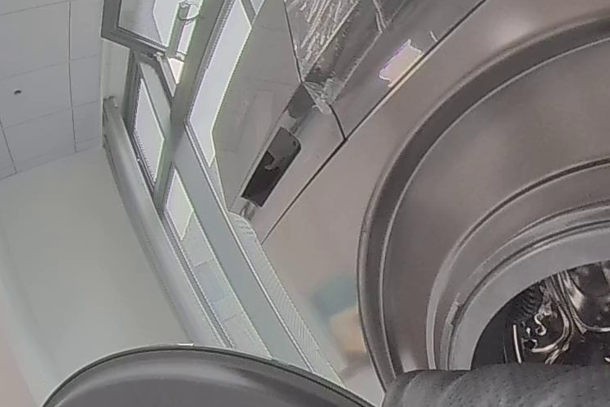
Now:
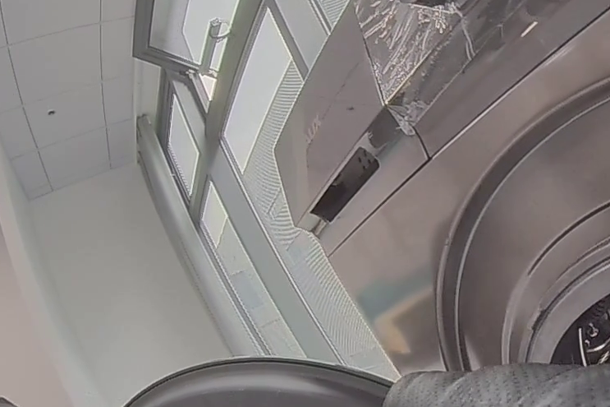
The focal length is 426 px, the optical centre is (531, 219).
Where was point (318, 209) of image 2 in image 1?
[248, 193]
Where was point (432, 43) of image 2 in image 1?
[344, 15]
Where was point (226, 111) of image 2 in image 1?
[192, 96]
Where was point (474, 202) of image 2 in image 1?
[390, 187]
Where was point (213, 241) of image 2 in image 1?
[178, 230]
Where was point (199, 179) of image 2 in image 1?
[164, 166]
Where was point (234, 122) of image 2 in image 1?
[200, 108]
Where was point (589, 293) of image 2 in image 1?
[507, 286]
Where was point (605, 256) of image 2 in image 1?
[522, 245]
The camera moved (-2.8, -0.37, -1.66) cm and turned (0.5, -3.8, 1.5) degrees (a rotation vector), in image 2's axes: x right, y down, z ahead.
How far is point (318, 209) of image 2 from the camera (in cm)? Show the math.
Match in image 1: (248, 193)
Lens distortion: too large to triangulate
Estimated depth ~ 33.6 cm
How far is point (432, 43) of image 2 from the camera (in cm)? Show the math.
Match in image 1: (344, 15)
Lens distortion: too large to triangulate
Estimated depth ~ 20.0 cm
